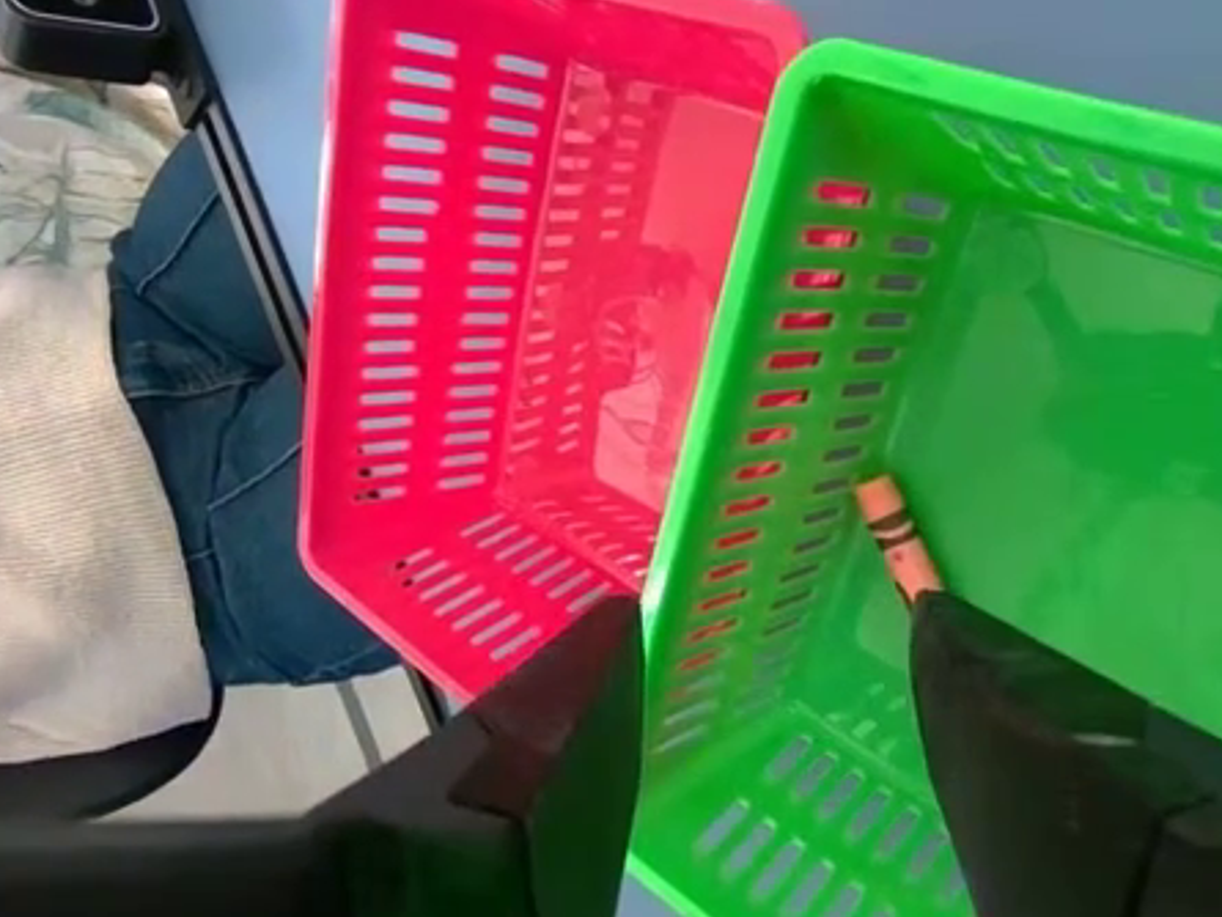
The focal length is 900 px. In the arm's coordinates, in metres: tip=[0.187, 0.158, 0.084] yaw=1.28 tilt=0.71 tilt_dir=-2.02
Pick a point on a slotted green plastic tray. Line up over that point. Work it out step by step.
Slotted green plastic tray: pixel (1149, 429)
Spot straight below the gripper: (1041, 493)
Error right in the image ≈ 0.018 m
Error up in the image ≈ 0.015 m
Image right, in the arm's axes = (cos(yaw), sin(yaw)) = (cos(1.28), sin(1.28)) = (0.287, 0.958)
Image up, in the arm's axes = (-sin(yaw), cos(yaw)) = (-0.958, 0.287)
Move = error right × image right + error up × image up = 0.018 × (0.287, 0.958) + 0.015 × (-0.958, 0.287) = (-0.009, 0.022) m
Goal = tip + move = (0.187, 0.158) + (-0.009, 0.022) = (0.178, 0.180) m
Length of the move = √((-0.009)² + 0.022²) = 0.024 m
Lined up already (within 0.02 m)? 0.024 ≥ 0.02, so no
